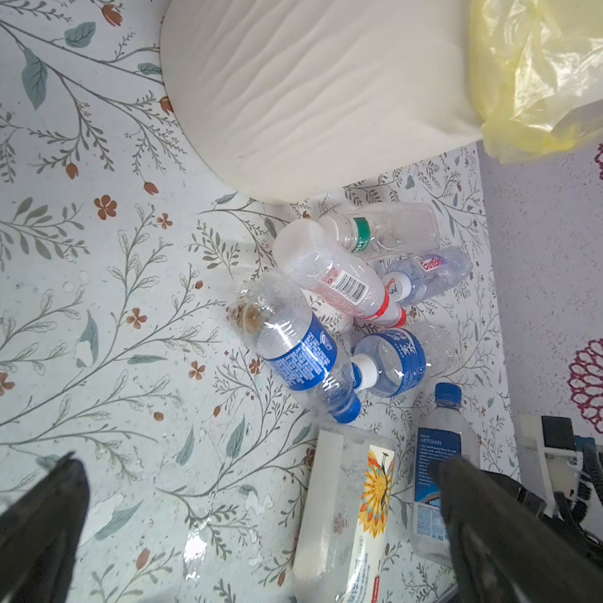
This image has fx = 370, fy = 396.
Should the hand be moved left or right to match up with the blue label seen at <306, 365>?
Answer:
Looks like right.
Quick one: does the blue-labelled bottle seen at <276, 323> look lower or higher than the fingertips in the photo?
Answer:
In the photo, the blue-labelled bottle seen at <276, 323> appears higher than the fingertips.
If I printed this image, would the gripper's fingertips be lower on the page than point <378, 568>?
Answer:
Nope.
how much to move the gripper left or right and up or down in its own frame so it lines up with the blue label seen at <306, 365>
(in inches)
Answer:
Shift 1.3 inches right and 4.6 inches down.
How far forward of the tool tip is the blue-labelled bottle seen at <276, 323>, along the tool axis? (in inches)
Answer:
Approximately 7.3 inches.
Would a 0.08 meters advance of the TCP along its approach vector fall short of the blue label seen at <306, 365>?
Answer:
Yep.
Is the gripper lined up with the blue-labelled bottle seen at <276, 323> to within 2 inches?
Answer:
Nope.
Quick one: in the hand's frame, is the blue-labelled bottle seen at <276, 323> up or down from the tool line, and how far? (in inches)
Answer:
The gripper should go 3.3 inches down.
